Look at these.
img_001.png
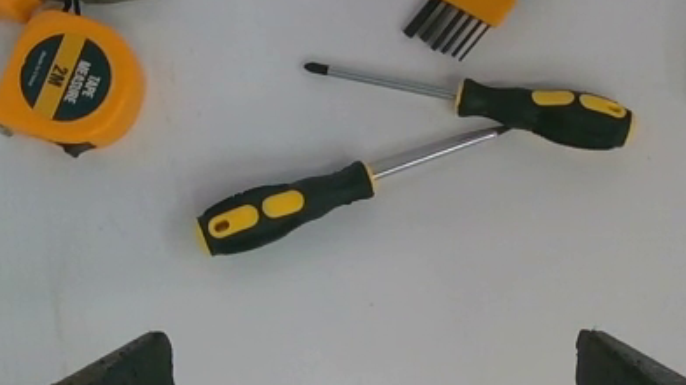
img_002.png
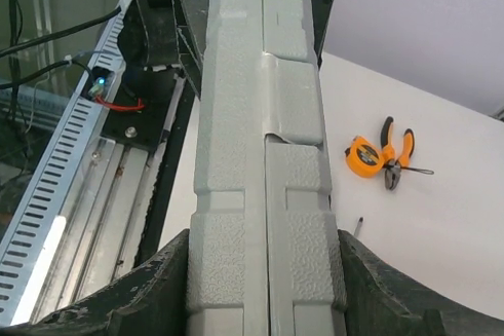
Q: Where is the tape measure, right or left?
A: right
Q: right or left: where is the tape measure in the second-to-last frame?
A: left
